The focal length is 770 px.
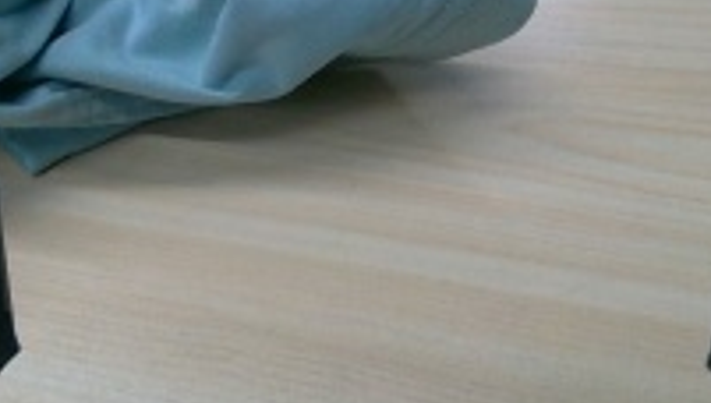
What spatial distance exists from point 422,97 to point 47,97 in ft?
0.368

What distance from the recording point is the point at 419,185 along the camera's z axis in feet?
0.692

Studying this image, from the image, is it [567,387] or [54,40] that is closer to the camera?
[567,387]

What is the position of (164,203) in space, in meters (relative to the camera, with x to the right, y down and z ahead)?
(-0.053, 0.000, 0.210)

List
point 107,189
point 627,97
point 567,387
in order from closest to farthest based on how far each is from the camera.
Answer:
point 567,387, point 107,189, point 627,97

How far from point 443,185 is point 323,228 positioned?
35 millimetres

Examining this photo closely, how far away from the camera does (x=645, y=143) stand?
221 mm

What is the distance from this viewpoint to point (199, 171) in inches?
8.66

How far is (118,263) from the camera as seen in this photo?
0.635 feet

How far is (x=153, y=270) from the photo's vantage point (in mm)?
191

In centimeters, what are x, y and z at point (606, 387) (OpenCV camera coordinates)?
(5.0, 3.7, 16.3)

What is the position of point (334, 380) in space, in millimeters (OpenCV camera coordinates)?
(-5, 38, 166)

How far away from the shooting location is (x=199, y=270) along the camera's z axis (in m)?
0.191

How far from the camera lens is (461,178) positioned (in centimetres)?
21.3

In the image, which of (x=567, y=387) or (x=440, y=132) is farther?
(x=440, y=132)

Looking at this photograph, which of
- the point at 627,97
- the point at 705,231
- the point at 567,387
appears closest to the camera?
the point at 567,387

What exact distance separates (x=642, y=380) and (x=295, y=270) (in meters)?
0.080

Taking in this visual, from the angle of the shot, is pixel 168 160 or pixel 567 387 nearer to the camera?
pixel 567 387

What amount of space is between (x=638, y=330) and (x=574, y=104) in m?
0.085

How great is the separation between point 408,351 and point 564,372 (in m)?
0.032

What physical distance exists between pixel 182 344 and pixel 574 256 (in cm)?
9.5

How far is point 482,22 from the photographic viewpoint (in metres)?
0.211

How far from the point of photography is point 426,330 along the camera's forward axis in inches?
6.89
